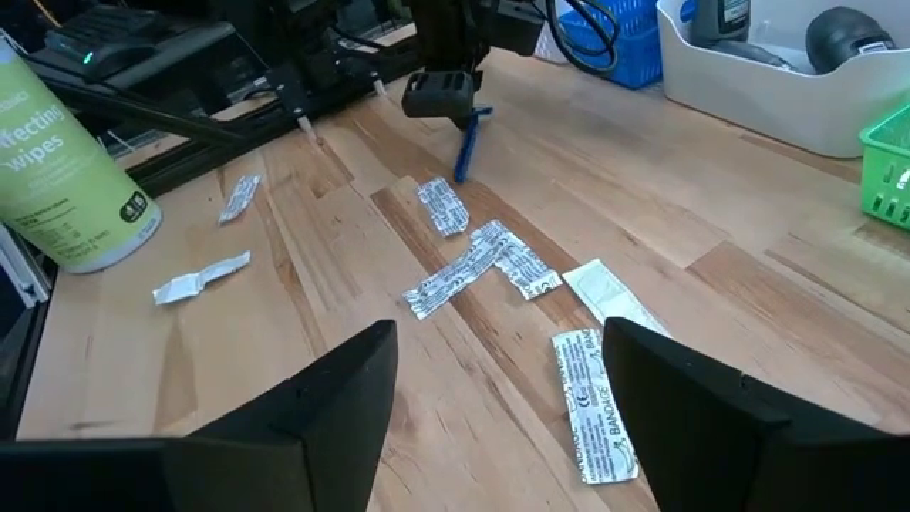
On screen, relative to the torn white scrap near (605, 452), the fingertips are higher.
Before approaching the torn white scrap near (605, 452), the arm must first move 5.9cm right and 11.5cm down.
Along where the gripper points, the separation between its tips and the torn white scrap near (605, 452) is 8.2cm.
